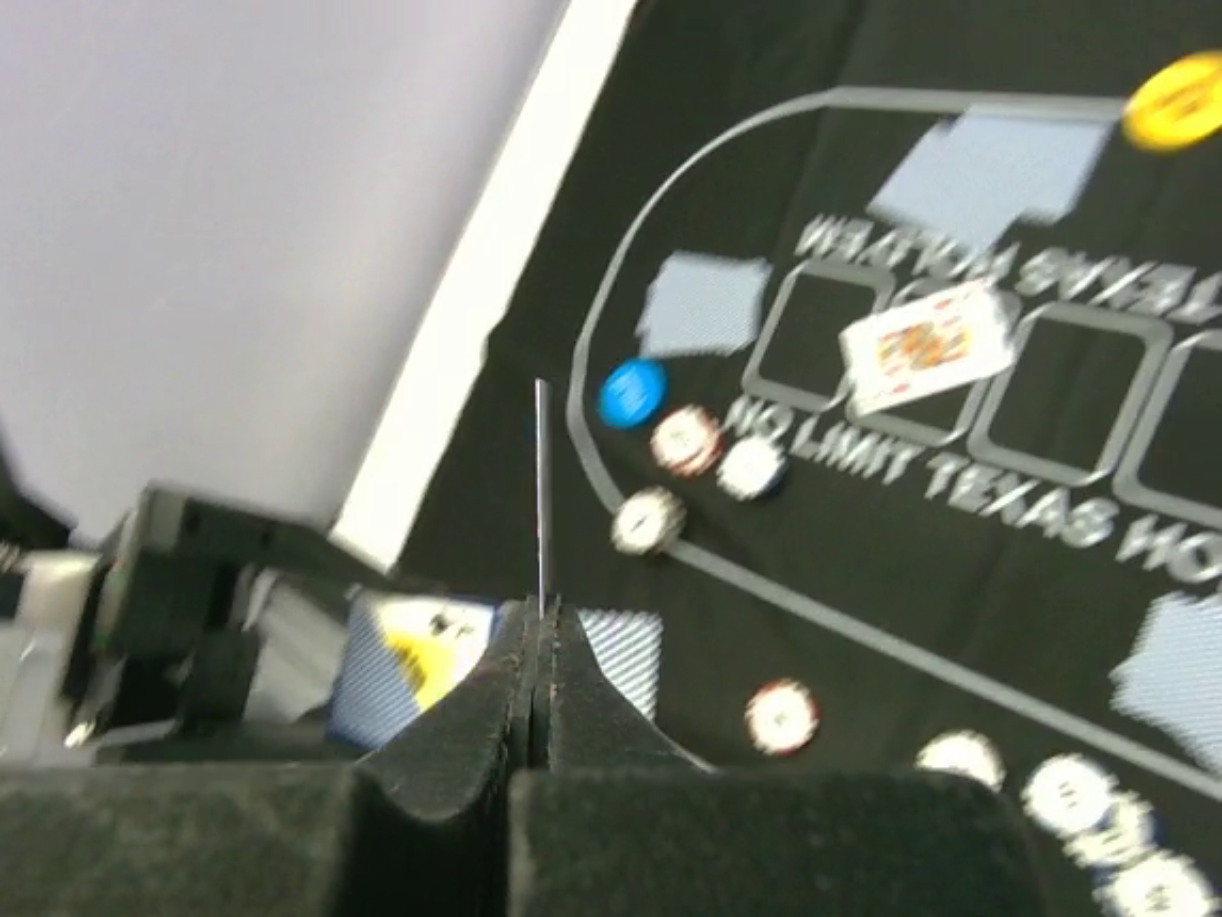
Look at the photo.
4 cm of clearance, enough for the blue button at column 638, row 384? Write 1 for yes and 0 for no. 0
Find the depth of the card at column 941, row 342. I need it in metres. 0.516 m
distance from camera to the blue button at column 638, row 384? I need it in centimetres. 62.9 cm
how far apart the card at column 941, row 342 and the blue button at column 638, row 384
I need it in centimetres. 21.2 cm
